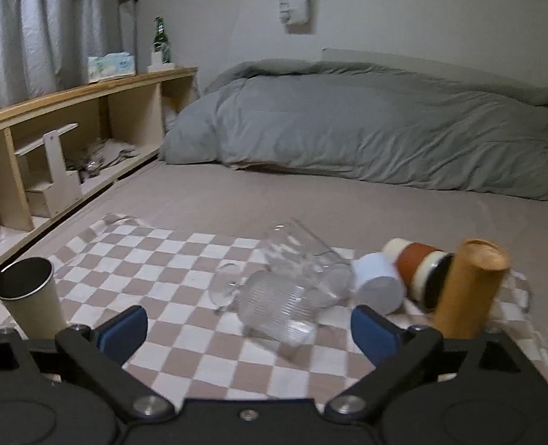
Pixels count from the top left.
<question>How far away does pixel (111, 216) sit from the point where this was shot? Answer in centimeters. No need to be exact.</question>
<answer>70 centimeters.</answer>
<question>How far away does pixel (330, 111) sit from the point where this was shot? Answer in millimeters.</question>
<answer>1079 millimeters.</answer>
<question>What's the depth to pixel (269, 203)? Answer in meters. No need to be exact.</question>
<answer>0.90 meters.</answer>
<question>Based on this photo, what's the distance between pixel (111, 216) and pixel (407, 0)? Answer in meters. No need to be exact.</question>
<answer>1.36 meters.</answer>
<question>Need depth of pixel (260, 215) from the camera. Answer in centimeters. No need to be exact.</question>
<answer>83 centimeters.</answer>
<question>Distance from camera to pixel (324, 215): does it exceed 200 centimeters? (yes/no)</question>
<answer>No.</answer>
